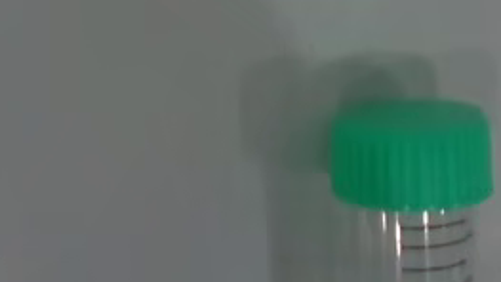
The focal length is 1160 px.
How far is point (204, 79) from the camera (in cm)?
14.8
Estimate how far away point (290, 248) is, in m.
0.16
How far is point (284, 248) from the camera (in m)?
0.16
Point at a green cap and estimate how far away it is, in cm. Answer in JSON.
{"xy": [404, 157], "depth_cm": 14.0}
